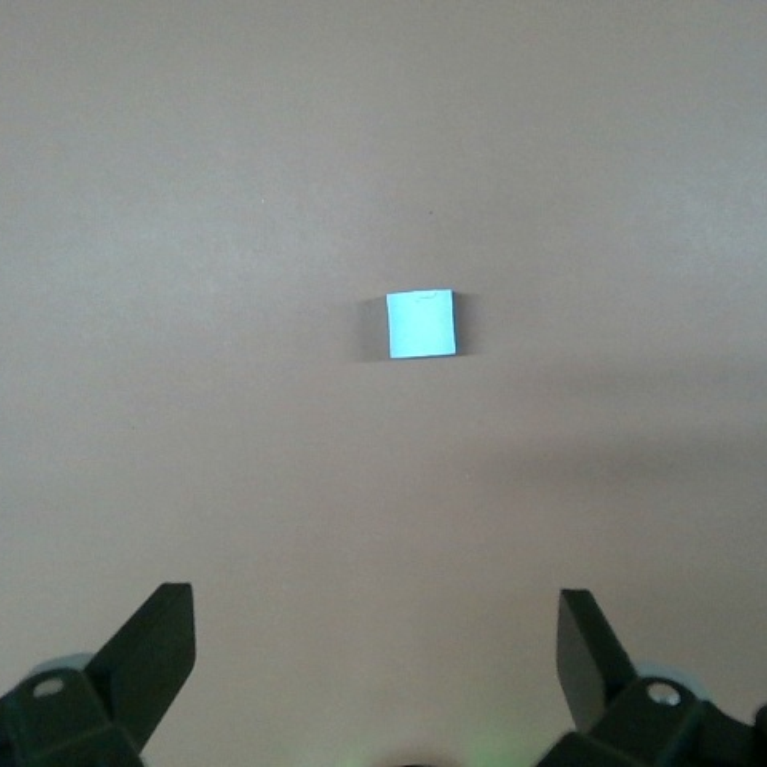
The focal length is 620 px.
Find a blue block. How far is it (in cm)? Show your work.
Position in the image: (419, 312)
Endpoints: (419, 292), (423, 356)
Apparent span = √((423 − 419)² + (356 − 292)²) = 64 px
True span ≈ 5.9 cm
Depth = focal length × true span ÷ apparent span = 620 × 5.9 ÷ 64 = 57.2 cm
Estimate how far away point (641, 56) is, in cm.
60.1
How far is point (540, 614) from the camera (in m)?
0.68
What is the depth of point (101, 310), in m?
0.63
